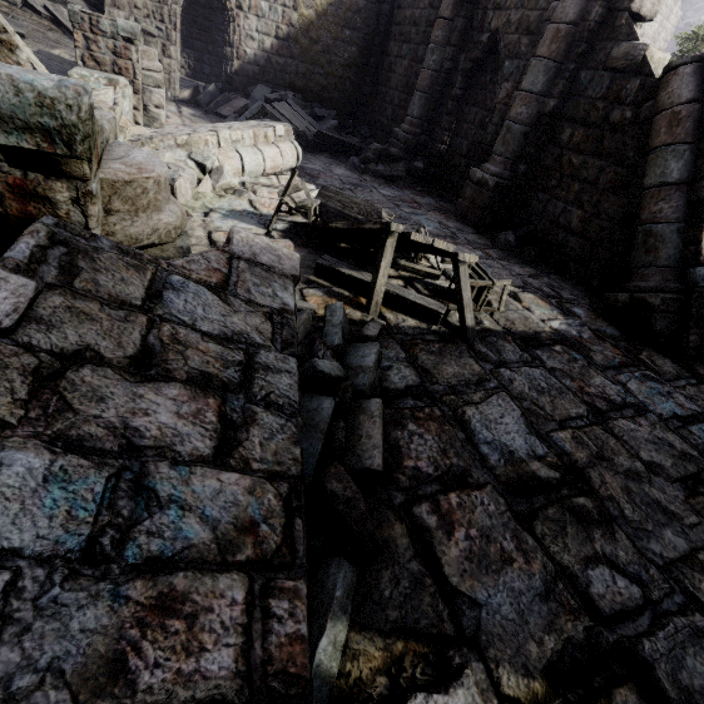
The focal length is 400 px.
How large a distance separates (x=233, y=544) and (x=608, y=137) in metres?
9.71

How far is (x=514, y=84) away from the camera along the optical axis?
9.76 metres

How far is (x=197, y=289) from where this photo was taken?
1.99 meters

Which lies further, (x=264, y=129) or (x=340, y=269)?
(x=264, y=129)

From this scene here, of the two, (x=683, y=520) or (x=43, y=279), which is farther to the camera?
(x=683, y=520)

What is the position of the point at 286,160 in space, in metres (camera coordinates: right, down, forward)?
(-1.58, -4.55, 9.40)

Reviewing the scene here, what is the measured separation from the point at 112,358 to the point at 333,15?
1796 centimetres

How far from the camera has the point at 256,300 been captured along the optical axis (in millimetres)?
2185

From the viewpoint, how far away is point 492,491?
3334 millimetres

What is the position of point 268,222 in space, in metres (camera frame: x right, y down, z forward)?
(-1.46, -2.27, 6.92)

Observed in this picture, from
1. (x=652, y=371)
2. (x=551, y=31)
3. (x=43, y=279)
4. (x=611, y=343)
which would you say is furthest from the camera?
(x=551, y=31)

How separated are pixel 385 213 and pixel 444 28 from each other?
28.2ft

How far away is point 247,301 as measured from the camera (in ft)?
7.02

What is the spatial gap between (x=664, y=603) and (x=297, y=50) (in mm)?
18089

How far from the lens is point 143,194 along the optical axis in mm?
2390

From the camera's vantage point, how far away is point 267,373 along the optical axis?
1.88 m

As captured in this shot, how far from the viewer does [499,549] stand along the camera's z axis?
2927 millimetres

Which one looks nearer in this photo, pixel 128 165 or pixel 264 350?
pixel 264 350

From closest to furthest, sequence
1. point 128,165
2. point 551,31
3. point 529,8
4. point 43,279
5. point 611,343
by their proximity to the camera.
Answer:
point 43,279 < point 128,165 < point 611,343 < point 551,31 < point 529,8

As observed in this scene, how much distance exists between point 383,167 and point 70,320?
12.0m

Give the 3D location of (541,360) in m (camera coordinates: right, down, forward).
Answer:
(2.48, 0.10, 5.30)

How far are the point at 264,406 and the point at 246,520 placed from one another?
50 centimetres

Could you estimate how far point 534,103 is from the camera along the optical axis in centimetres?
877
